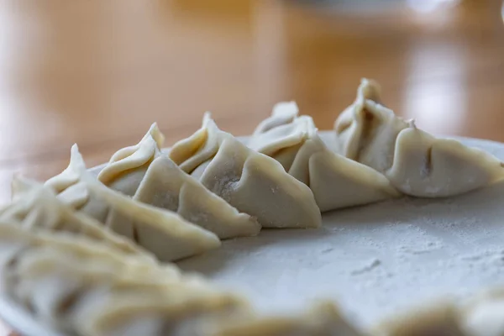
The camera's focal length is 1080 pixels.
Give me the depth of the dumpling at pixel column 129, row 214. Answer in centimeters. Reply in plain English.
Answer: Somewhere near 44.1 centimetres.
